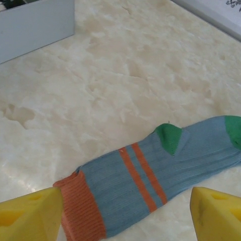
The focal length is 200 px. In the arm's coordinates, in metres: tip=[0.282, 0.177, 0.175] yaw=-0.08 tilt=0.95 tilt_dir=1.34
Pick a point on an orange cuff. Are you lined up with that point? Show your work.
Orange cuff: pixel (80, 206)
Going straight down, the gripper lands at: (98, 214)
Error right in the picture ≈ -0.022 m
Error up in the picture ≈ 0.008 m
Picture right, in the arm's axes = (cos(yaw), sin(yaw)) = (cos(-0.08), sin(-0.08)) = (0.997, -0.080)
Picture up, in the arm's axes = (-sin(yaw), cos(yaw)) = (0.080, 0.997)
Move = error right × picture right + error up × picture up = -0.022 × (0.997, -0.080) + 0.008 × (0.080, 0.997) = (-0.021, 0.010) m
Goal = tip + move = (0.282, 0.177) + (-0.021, 0.010) = (0.261, 0.187) m
Distance to move = √((-0.021)² + 0.010²) = 0.023 m
Lined up (within 0.02 m)? 0.023 ≥ 0.02, so no
